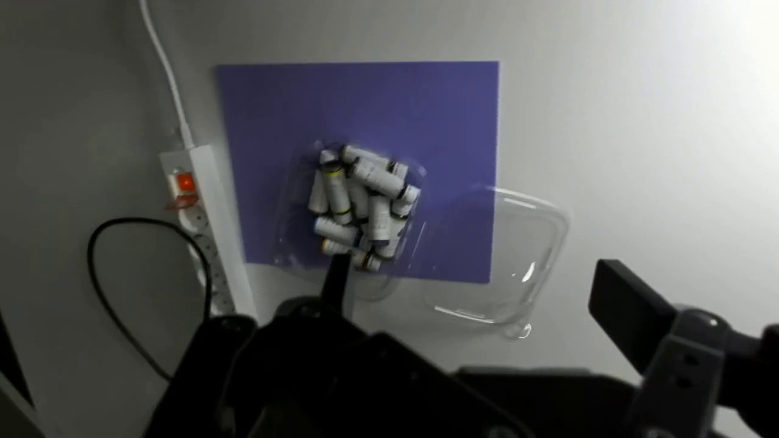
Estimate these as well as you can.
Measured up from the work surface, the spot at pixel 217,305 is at 3.6 centimetres.
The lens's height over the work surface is 50.3 centimetres.
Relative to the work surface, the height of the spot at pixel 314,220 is 2.3 centimetres.
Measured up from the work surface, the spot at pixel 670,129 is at 0.0 centimetres.
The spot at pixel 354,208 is 2.3 centimetres above the work surface.
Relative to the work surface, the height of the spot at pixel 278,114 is 0.0 centimetres.
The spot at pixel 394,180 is 4.1 centimetres above the work surface.
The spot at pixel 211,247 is 2.8 centimetres above the work surface.
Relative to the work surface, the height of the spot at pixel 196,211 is 1.9 centimetres.
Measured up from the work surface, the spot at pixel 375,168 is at 4.3 centimetres.
